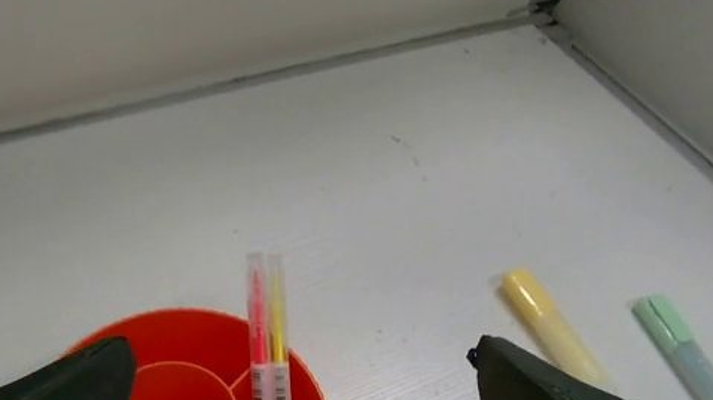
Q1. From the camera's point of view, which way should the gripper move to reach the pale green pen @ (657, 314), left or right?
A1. Right

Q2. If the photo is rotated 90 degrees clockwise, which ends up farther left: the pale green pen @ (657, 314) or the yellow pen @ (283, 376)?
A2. The yellow pen

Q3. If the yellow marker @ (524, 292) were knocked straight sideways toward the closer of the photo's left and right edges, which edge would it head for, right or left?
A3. Right

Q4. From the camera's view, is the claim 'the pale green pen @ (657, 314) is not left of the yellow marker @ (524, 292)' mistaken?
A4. No

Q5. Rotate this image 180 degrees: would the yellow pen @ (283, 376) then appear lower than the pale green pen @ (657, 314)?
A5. No

